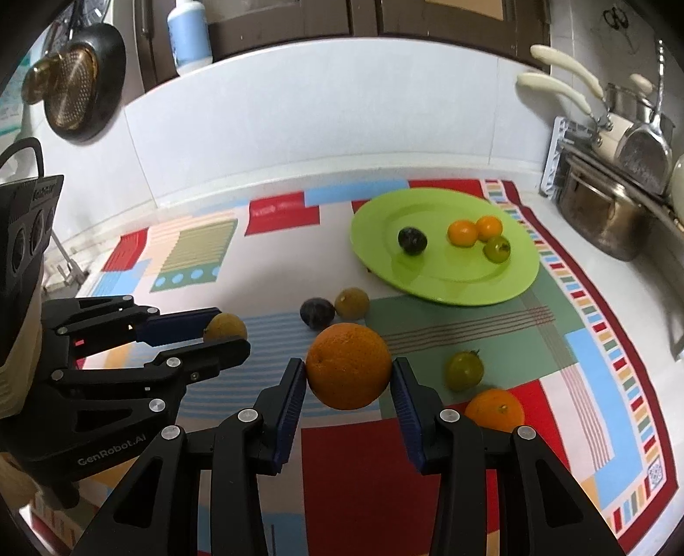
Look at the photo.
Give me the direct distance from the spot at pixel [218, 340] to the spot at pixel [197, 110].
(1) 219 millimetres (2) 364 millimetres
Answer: (2) 364 millimetres
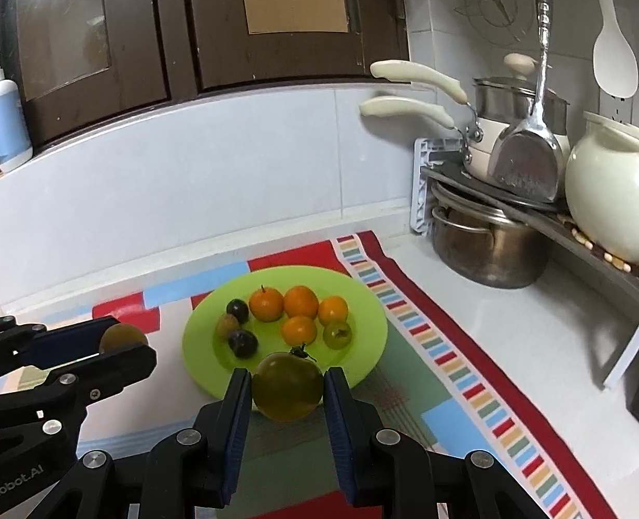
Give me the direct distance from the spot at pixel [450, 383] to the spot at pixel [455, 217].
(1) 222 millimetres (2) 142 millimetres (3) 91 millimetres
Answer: (1) 222 millimetres
